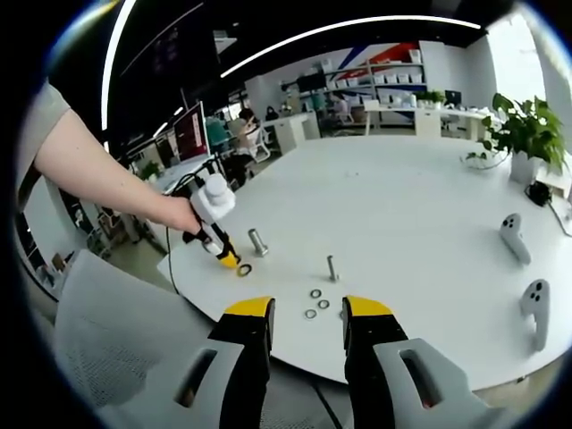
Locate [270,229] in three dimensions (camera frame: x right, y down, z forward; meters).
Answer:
(-0.080, 0.033, 0.493)

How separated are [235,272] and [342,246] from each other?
0.238 m

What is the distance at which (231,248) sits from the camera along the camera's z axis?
15.98 inches

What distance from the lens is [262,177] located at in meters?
0.847

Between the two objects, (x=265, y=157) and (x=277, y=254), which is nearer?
(x=277, y=254)

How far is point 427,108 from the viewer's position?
222.4cm

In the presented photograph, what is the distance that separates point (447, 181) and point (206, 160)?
89.0 cm

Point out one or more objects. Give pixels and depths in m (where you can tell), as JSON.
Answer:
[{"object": "thin bolt", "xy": [332, 273], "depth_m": 0.307}, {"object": "washer", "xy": [243, 269], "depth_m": 0.391}, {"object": "stud", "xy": [258, 241], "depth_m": 0.395}, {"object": "potted plant", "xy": [527, 130]}]

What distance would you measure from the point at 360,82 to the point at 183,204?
5878 millimetres

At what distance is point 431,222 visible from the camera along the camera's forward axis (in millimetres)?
357

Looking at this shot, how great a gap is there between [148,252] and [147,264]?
1.154 ft

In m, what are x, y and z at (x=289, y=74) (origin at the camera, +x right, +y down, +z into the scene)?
(-0.349, -4.212, 4.473)

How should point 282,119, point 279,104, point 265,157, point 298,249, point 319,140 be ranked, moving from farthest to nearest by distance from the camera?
point 279,104 → point 282,119 → point 265,157 → point 319,140 → point 298,249

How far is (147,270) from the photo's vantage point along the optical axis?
1819 millimetres

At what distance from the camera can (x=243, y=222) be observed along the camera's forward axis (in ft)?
1.838

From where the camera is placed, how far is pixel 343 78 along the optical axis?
4.424 m

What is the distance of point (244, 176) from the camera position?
2596 millimetres

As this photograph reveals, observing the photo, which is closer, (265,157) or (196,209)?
(196,209)
